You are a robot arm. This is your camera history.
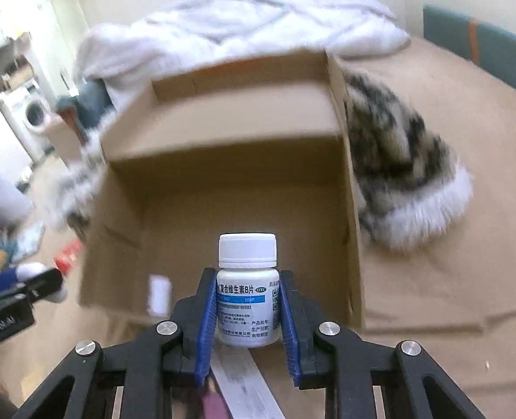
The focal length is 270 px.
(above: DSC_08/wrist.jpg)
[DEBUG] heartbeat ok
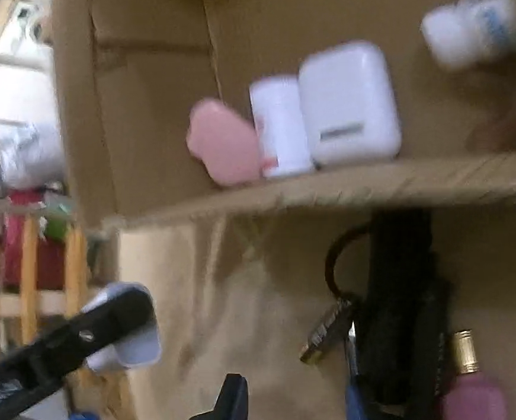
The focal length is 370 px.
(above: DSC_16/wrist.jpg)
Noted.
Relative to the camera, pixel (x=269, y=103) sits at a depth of 167 mm.
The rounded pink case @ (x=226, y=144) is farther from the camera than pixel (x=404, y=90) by 48 mm.
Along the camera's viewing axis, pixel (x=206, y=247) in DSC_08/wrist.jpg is 339 mm out.
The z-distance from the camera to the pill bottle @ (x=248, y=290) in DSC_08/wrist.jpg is 101 mm.
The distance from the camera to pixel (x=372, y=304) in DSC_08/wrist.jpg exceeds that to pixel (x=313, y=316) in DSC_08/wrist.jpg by 186 mm.
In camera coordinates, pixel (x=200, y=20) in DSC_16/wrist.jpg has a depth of 214 mm.
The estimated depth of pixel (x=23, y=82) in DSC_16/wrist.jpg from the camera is 2177 mm.
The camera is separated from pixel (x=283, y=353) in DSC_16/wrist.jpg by 164 mm.
